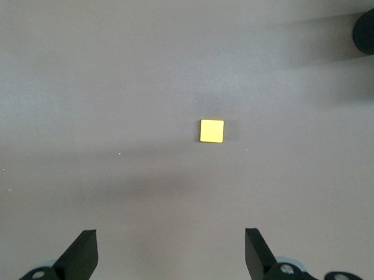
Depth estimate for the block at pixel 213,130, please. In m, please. 0.56 m
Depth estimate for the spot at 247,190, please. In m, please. 0.62 m
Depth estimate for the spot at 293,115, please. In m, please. 0.59 m
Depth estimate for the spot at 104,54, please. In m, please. 0.60 m
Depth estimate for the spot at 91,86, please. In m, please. 0.61 m
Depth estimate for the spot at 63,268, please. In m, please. 0.11 m
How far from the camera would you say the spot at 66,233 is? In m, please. 0.66 m
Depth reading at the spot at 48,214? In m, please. 0.66 m
